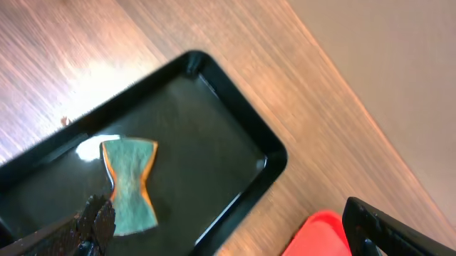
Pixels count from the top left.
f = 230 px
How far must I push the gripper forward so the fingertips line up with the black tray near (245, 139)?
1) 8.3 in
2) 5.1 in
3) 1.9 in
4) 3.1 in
1
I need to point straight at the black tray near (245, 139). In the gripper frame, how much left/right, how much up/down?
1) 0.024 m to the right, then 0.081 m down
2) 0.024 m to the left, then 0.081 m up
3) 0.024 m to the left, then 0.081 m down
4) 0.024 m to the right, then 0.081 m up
1
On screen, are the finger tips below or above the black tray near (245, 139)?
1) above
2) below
2
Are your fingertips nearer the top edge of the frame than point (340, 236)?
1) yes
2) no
1
